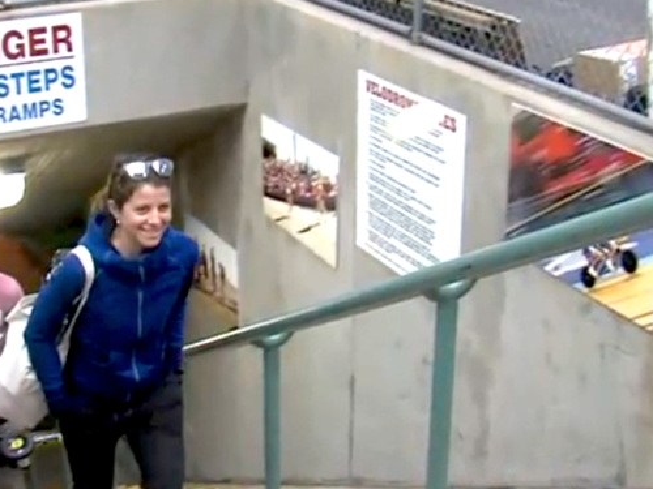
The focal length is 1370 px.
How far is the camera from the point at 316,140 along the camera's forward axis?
7.17 metres

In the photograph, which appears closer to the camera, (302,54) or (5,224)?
(302,54)

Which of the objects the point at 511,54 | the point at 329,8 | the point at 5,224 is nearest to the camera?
the point at 511,54

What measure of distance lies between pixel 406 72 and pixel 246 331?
7.84 feet

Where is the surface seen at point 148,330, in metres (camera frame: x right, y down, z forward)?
(-0.48, 0.23, 3.69)

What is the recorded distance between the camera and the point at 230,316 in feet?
28.8

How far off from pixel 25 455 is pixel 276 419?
1.24 m

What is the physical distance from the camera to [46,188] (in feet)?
30.3

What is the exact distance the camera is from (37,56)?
7.17 meters

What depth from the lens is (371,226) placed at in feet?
22.2

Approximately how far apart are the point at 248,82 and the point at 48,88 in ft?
3.78

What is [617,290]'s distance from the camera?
5.06 meters

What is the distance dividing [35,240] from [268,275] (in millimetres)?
3304

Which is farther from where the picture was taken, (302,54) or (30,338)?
(302,54)

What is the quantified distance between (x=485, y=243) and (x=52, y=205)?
188 inches

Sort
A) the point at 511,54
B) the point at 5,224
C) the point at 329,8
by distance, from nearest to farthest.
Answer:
the point at 511,54
the point at 329,8
the point at 5,224

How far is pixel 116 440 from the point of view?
4.02 meters

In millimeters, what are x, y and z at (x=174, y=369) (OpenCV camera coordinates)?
(-434, 358, 3890)

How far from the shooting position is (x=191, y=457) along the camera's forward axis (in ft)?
31.4

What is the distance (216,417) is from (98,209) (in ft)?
18.2

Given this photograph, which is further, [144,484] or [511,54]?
[511,54]

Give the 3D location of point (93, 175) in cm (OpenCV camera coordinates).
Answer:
(-155, -46, 904)

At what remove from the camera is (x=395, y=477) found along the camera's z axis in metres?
6.70
